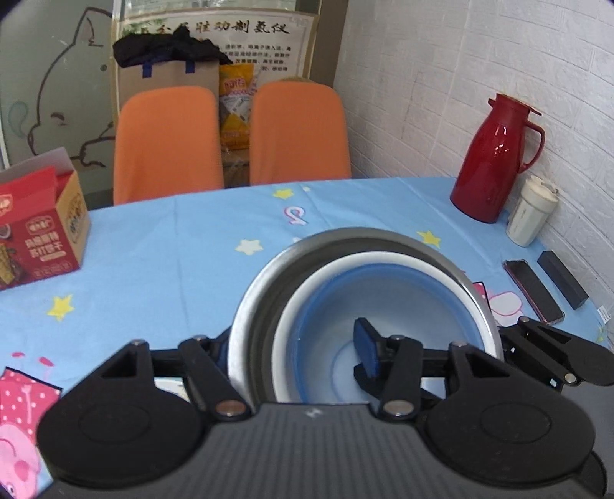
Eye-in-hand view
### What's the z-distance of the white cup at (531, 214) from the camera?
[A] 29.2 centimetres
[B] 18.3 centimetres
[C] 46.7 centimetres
[C]

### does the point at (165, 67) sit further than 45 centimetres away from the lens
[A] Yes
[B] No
[A]

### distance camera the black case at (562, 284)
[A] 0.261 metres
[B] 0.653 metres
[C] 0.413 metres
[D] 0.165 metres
[C]

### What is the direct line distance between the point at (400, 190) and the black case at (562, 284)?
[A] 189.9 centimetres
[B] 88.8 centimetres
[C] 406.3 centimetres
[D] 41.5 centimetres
[D]

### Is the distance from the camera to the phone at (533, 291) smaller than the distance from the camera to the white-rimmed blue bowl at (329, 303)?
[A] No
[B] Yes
[A]

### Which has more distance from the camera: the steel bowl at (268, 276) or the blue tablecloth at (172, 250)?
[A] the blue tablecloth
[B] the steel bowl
[A]

